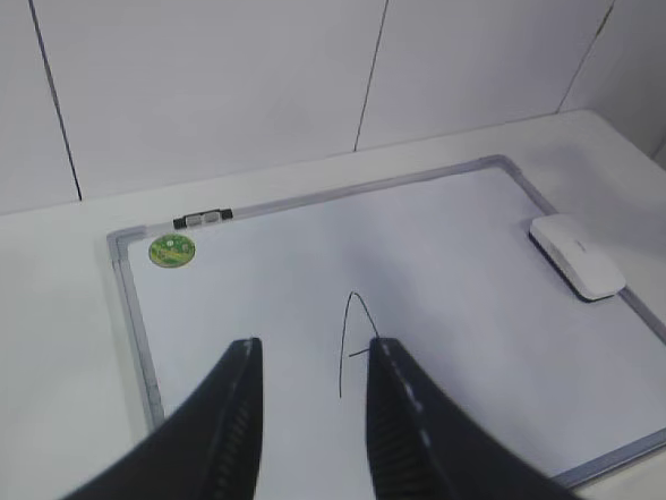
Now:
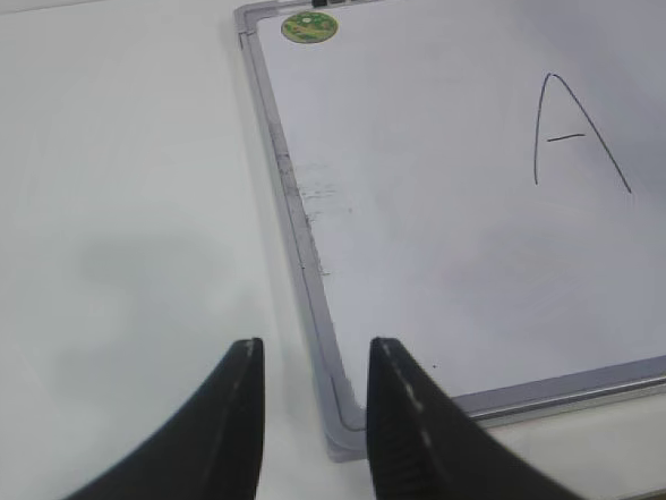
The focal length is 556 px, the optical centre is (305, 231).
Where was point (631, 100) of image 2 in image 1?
[406, 315]
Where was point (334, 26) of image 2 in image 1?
[192, 249]
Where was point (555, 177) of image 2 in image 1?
[354, 390]
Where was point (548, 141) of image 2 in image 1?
[349, 356]
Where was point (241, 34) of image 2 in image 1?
[114, 262]
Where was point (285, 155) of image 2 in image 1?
[154, 387]
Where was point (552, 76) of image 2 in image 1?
[353, 295]
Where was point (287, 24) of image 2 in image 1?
[153, 247]
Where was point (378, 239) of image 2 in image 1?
hidden
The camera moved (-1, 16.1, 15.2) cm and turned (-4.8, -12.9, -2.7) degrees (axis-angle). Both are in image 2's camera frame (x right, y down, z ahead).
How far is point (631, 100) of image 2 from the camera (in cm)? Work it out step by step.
Same point in image 1: (406, 315)
Lens distortion: small
Without the rotation = (406, 315) rotated by (4.8, 12.9, 2.7) degrees = (538, 280)
Shift in y = 280 − 100 = 180 px
Pixels from centre = 280 − 231 = 49 px
Depth = (focal length × move down − pixels from centre × move ahead) ÷ shift = (556 × 16.1 − 49 × 15.2) ÷ 180 = (8951.6 − 744.8) ÷ 180 = 8206.8 ÷ 180 = 45.6 cm
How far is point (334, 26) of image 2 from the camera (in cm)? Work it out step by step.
Same point in image 1: (192, 249)
Lens distortion: small
Without the rotation = (192, 249) rotated by (4.8, 12.9, 2.7) degrees = (319, 200)
Shift in y = 200 − 26 = 174 px
Pixels from centre = 200 − 231 = -31 px
Depth = (focal length × move down − pixels from centre × move ahead) ÷ shift = (556 × 16.1 − (-31) × 15.2) ÷ 174 = (8951.6 − (-471.2)) ÷ 174 = 9422.8 ÷ 174 = 54.2 cm
